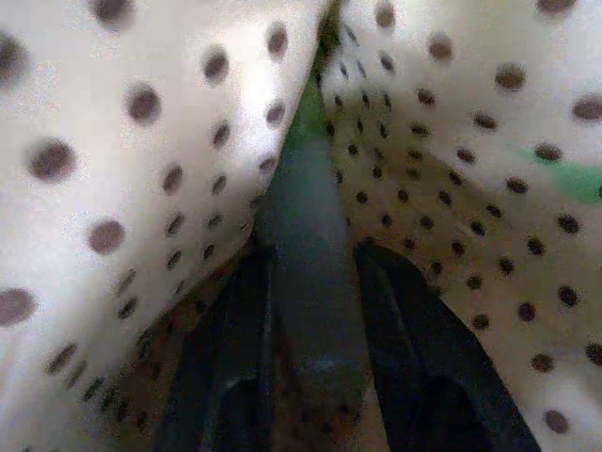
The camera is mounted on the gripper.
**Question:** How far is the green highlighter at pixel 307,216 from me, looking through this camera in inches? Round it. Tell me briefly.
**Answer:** Close to 4 in.

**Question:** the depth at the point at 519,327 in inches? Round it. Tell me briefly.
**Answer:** The camera is 3 in from the point at 519,327.

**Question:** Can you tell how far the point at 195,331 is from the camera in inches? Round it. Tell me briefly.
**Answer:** The camera is 3 in from the point at 195,331.

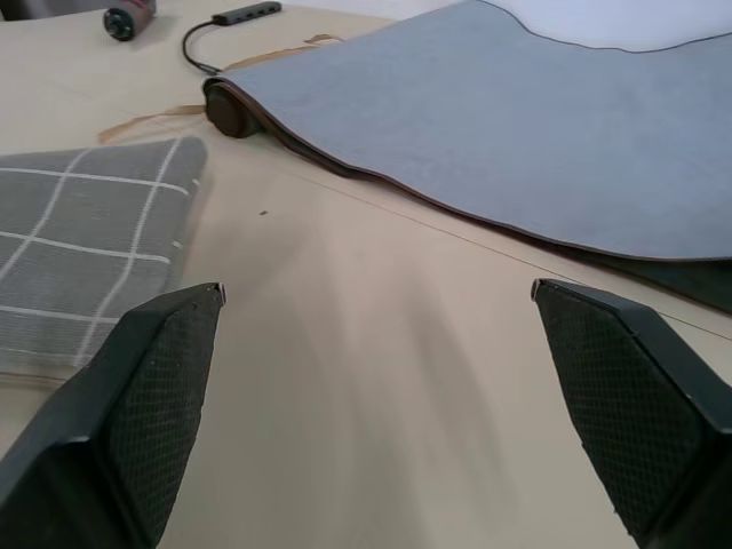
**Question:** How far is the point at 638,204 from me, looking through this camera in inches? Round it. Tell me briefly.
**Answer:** Close to 9 in.

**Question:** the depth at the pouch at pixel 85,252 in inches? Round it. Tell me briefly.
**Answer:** The camera is 7 in from the pouch at pixel 85,252.

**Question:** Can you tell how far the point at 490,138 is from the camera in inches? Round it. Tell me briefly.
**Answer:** The camera is 12 in from the point at 490,138.

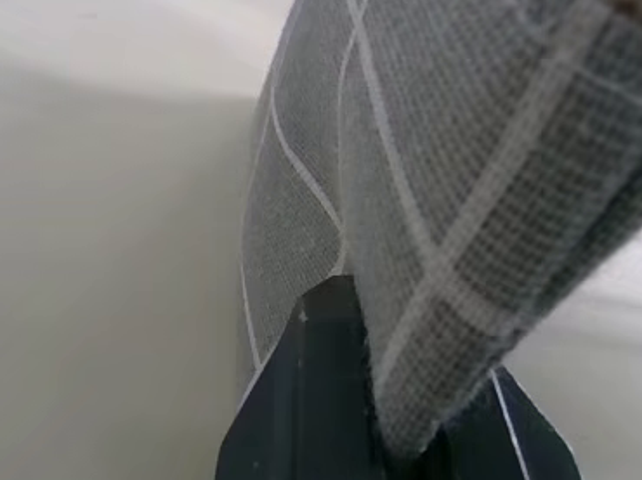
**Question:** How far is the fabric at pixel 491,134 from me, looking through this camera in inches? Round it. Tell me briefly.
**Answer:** Close to 2 in.

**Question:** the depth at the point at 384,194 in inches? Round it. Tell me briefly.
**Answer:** The camera is 3 in from the point at 384,194.

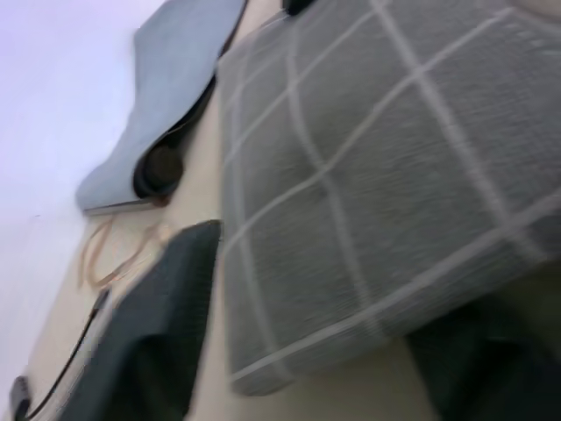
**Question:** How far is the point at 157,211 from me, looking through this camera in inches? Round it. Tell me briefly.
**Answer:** Close to 11 in.

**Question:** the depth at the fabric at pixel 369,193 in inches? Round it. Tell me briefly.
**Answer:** The camera is 3 in from the fabric at pixel 369,193.

